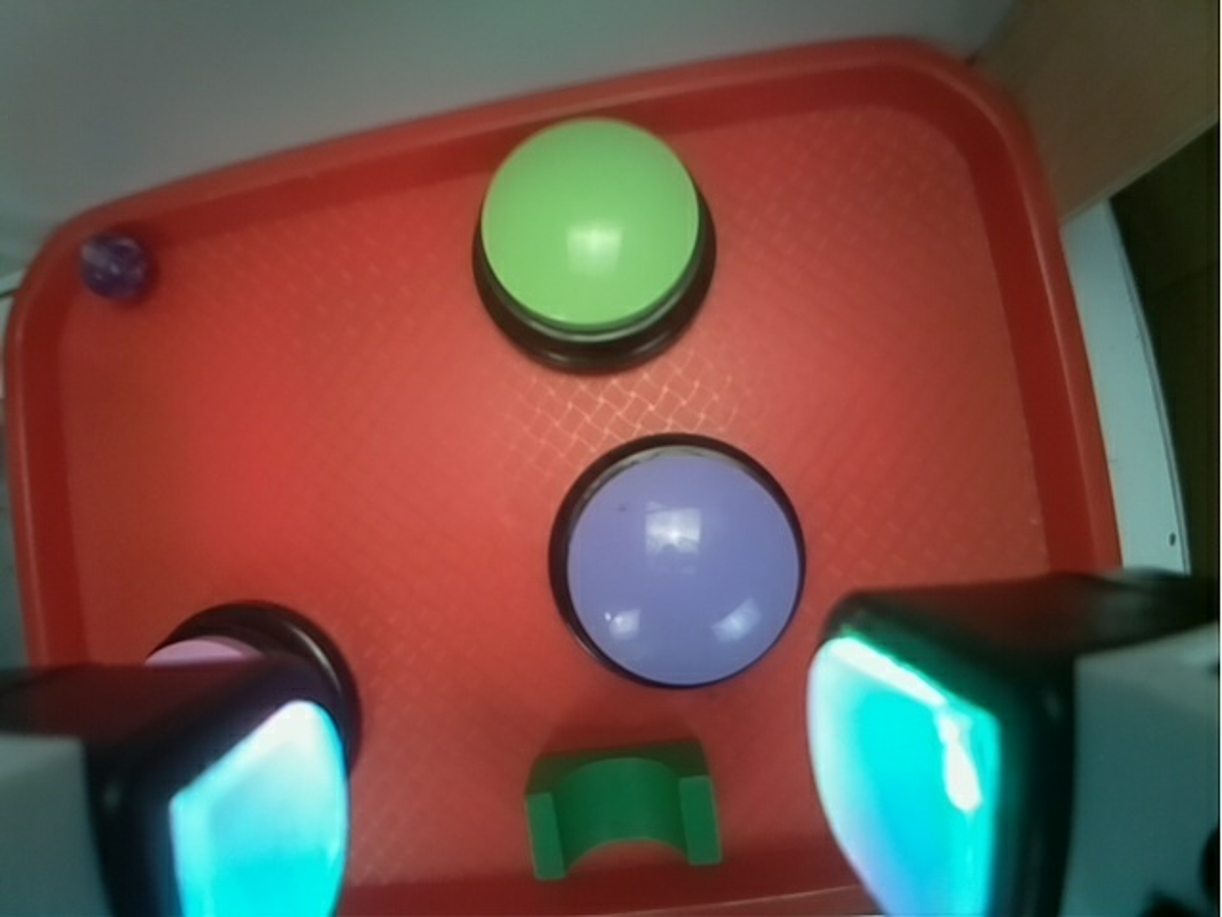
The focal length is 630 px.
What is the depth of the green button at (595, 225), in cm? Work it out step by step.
Physical size ≈ 7.0 cm
Edges: (482, 225), (697, 225)
Apparent size = 697 - 482 = 215 px
Depth = focal length · physical size / apparent size = 630 · 7.0 / 215 = 20.5 cm
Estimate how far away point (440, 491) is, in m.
0.236
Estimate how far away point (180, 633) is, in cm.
22.4
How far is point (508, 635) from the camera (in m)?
0.231
